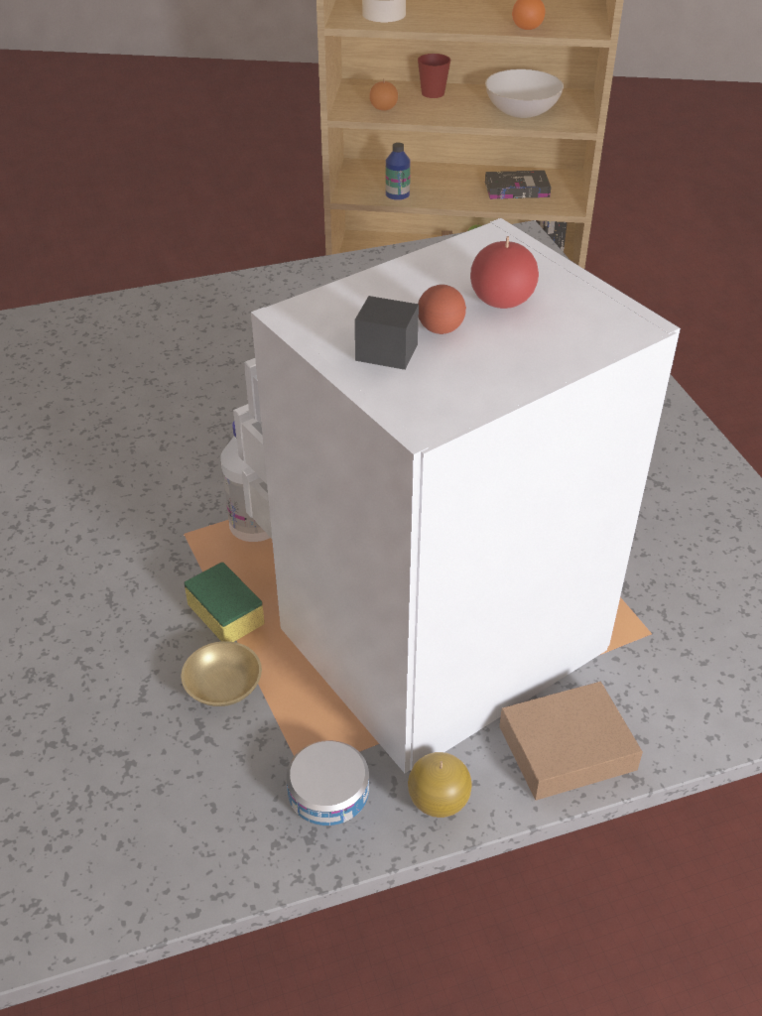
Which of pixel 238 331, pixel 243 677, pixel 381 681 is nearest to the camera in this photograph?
pixel 381 681

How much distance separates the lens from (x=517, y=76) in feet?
9.16

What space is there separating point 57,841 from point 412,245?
4.062ft

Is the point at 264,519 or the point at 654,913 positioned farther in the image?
the point at 654,913

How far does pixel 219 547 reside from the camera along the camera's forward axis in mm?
1409

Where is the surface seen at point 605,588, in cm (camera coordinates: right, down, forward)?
(24.4, 8.8, 119.1)

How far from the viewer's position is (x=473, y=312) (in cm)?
100.7

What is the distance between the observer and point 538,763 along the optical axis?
1.13 m

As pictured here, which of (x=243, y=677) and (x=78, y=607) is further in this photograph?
(x=78, y=607)

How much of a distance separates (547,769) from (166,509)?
2.053ft

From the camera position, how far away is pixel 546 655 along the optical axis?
1.20 metres

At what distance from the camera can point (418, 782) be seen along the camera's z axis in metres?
1.10

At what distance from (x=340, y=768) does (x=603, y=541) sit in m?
0.36

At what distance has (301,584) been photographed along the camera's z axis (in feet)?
3.90

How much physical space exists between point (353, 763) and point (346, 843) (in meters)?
0.08

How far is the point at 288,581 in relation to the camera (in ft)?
4.00

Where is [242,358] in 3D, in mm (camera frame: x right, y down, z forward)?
(-216, -233, 1711)
